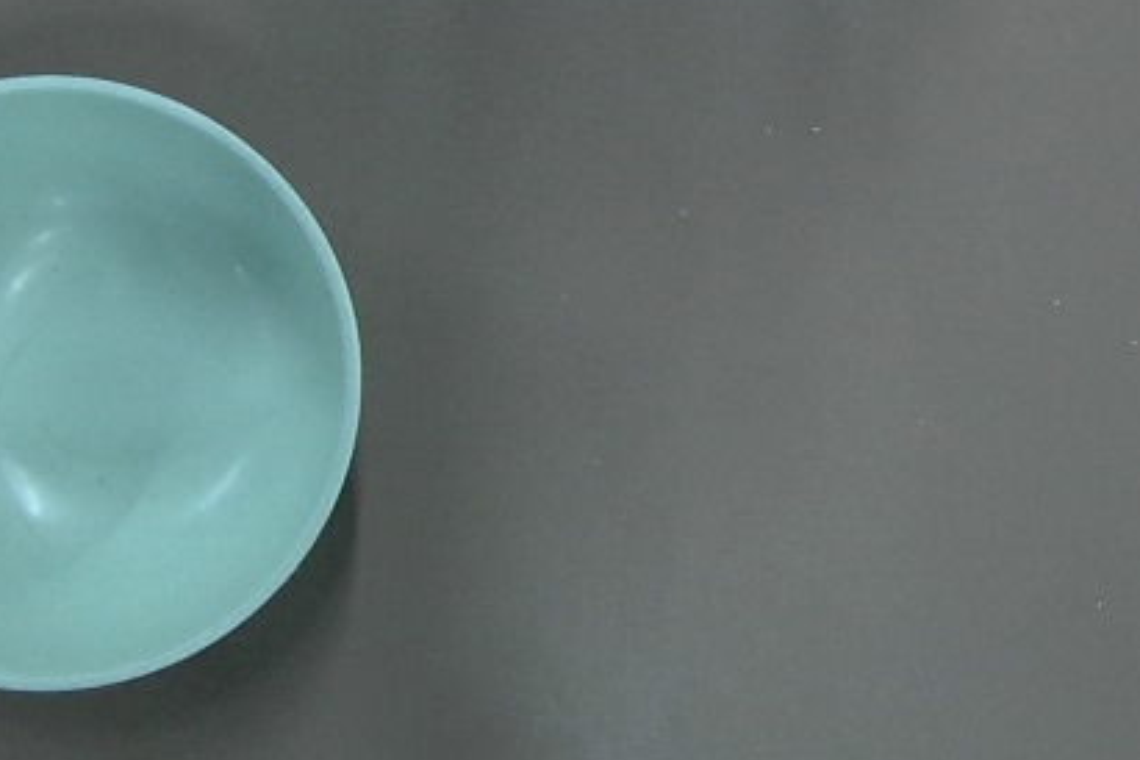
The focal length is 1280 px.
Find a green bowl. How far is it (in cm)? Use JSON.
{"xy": [59, 339], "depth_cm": 32.9}
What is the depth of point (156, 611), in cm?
30.5
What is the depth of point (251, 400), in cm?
33.1
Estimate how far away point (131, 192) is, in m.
0.32
